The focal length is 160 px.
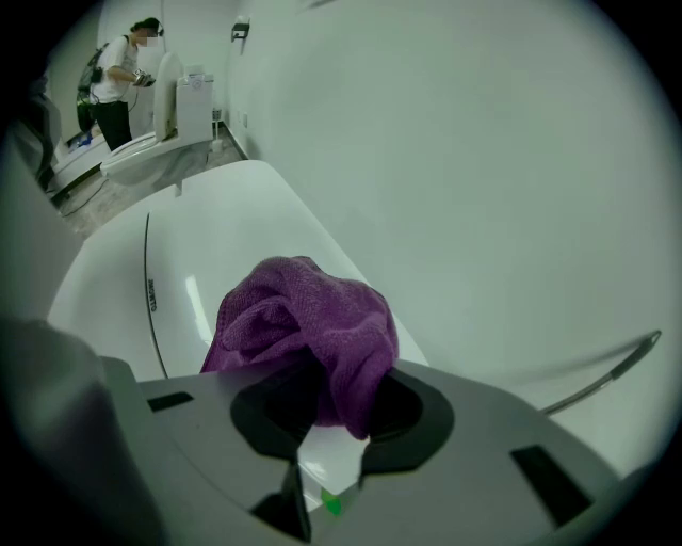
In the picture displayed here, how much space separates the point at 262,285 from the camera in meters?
0.096

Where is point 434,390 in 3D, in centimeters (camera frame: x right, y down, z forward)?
(4.0, 5.4, 5.8)

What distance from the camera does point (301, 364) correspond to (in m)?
0.080

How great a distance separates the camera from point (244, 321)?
0.087 m

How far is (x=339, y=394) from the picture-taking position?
0.246ft

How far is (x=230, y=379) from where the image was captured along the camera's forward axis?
55 millimetres

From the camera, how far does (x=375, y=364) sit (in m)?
0.082

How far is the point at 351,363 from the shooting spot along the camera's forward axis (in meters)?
0.078

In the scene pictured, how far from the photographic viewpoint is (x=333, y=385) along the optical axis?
0.250ft

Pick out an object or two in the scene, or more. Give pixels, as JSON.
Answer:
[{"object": "purple cloth", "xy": [303, 321]}]
